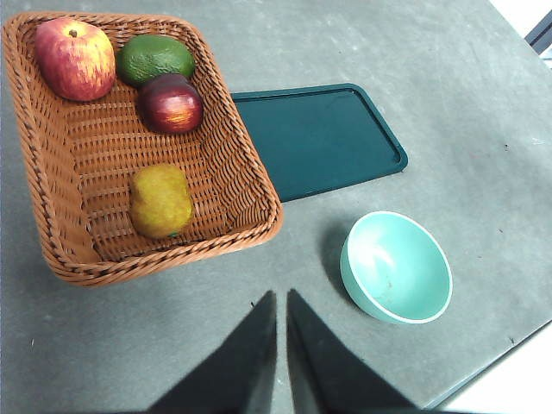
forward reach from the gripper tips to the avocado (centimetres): 34
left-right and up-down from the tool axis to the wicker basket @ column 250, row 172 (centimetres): left 3 / down 3
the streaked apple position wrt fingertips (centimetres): left 19 / up 7 / forward 28
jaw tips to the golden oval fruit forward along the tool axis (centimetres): 21
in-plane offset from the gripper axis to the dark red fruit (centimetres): left 11 / up 3
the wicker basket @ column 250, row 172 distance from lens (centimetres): 39
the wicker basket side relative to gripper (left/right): left
